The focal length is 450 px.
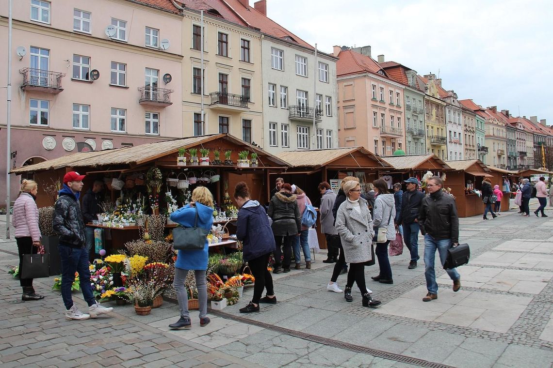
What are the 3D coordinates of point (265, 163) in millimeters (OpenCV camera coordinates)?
(-293, -517, 11570)

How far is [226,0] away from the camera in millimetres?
37750

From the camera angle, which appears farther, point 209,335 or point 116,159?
point 116,159

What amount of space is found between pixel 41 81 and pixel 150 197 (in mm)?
19487

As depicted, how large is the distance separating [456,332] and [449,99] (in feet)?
218

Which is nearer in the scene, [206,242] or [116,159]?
[206,242]

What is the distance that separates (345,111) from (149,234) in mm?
41432

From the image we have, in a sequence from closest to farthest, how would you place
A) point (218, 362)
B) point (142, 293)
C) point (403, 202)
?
point (218, 362) → point (142, 293) → point (403, 202)

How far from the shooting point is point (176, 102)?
30.4 meters

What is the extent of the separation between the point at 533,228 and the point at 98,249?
47.0 ft

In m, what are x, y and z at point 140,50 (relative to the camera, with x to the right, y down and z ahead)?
(-8.64, -8.55, 28.72)

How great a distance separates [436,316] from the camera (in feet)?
19.5

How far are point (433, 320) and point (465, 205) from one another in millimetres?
17846

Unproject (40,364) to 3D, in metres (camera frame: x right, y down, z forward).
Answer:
(-2.41, 1.85, 4.61)

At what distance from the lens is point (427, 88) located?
195 feet

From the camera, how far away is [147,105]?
2894 cm

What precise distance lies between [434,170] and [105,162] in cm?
1669

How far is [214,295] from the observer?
6691 mm

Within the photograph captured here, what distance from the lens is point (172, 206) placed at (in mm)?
9383

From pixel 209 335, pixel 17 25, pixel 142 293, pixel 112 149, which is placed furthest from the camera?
pixel 17 25

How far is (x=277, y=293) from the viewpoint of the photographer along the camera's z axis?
295 inches

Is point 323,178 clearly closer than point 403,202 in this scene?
No

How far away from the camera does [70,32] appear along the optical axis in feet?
84.1
